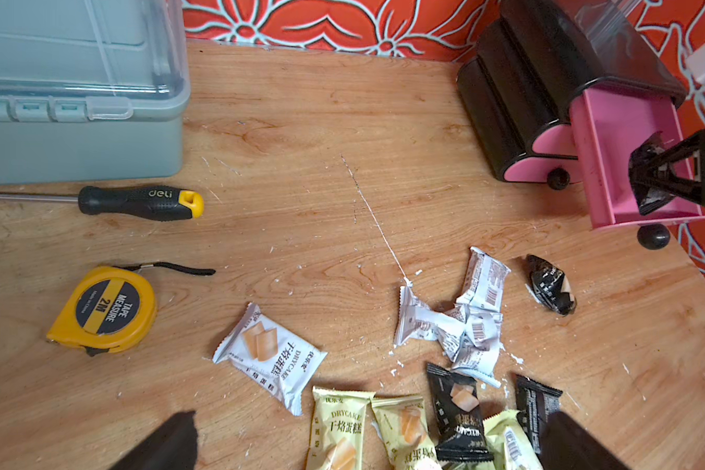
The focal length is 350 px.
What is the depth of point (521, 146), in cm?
48.0
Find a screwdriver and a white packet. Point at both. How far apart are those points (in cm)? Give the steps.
Screwdriver: pixel (159, 203), depth ≈ 31.9 cm
White packet: pixel (278, 359), depth ≈ 29.4 cm
Gap in the image plane ≈ 16.9 cm
Depth gap = 31.9 - 29.4 = 2.5 cm
Straight-line distance = √(gap in the image plane² + depth gap²) = √(16.9² + 2.5²) = 17.1 cm
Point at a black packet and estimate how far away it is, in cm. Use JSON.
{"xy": [462, 446], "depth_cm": 30.0}
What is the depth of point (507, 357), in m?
0.387
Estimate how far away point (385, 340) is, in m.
0.350
